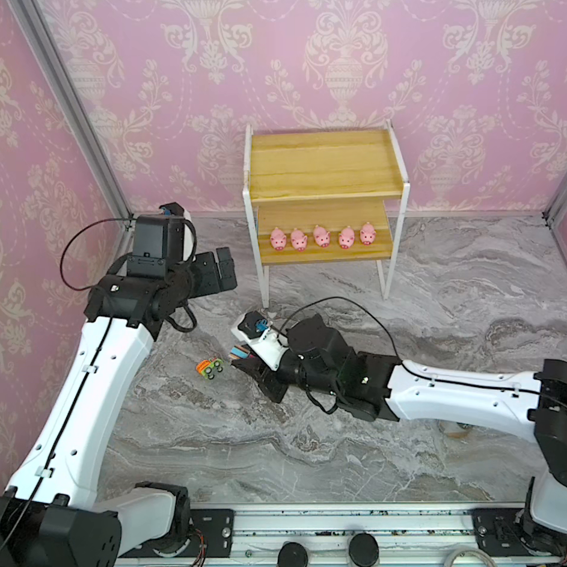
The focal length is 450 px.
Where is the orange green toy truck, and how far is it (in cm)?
(207, 369), 92.3 cm
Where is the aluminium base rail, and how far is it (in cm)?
(405, 530), 77.1 cm
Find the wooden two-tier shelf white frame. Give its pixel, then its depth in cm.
(311, 197), 79.7 cm
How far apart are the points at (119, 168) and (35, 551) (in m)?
0.936
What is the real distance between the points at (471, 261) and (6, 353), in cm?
102.6
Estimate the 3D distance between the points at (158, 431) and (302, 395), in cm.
28.9
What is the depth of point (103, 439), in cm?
45.1
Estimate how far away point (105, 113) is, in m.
1.033
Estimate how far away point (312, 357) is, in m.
0.589
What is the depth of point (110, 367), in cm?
45.6
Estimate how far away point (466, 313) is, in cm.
104.3
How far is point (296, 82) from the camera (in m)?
0.969
